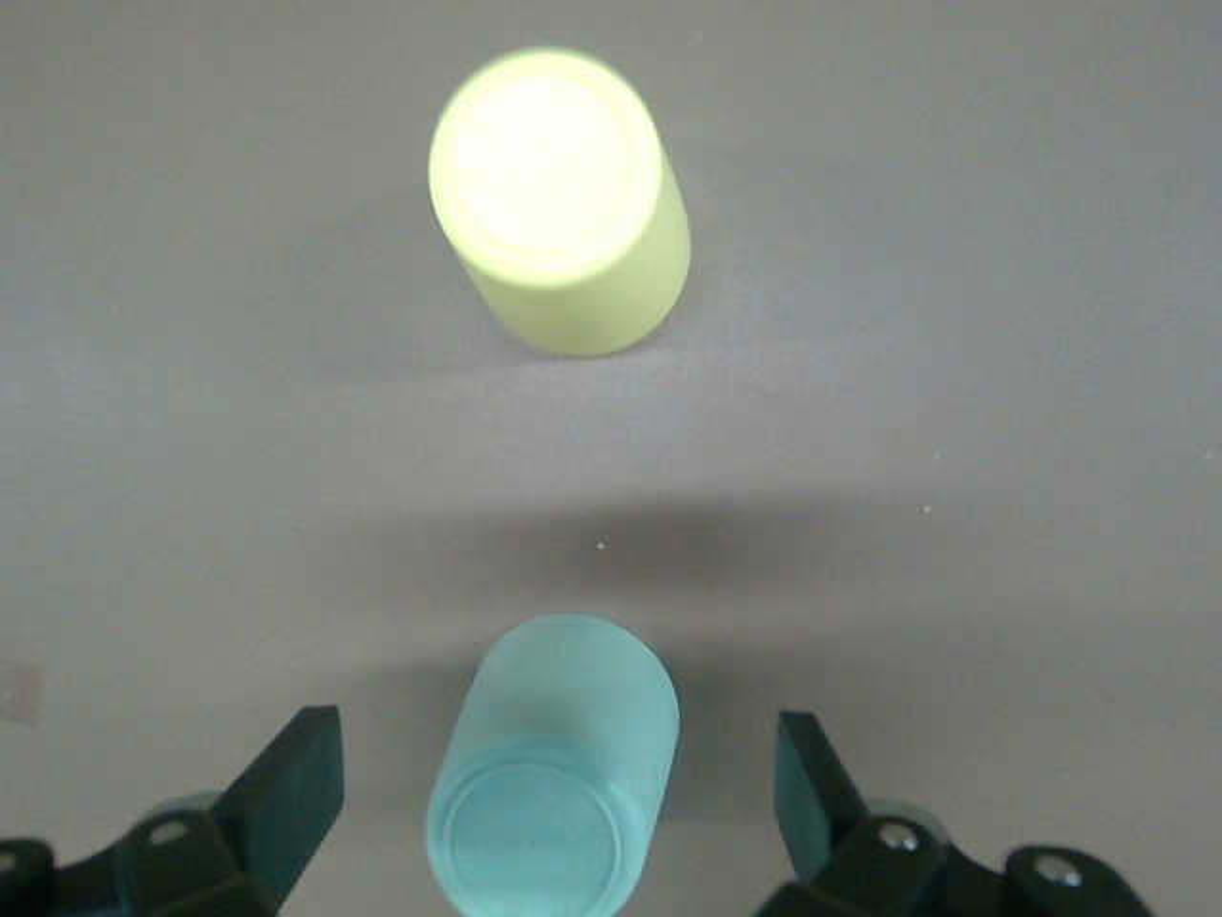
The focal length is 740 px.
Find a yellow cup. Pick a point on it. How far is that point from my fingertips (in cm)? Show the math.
Where the fingertips would meet: pixel (567, 730), depth ≈ 16.4 cm
Yellow cup: pixel (558, 205), depth ≈ 17.5 cm
Ahead = object depth - fingertip depth = 17.5 - 16.4 = 1.1 cm
Right of the fingertips ≈ -0.3 cm
Down from the fingertips ≈ -12.1 cm
Distance = √(ahead² + right² + down²) = √(1.1² + (-0.3)² + (-12.1)²) = 12.2 cm
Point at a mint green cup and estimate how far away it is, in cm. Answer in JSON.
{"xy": [548, 788], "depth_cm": 17.5}
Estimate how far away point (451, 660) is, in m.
0.27
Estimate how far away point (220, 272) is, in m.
0.27
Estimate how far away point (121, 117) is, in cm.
26.6
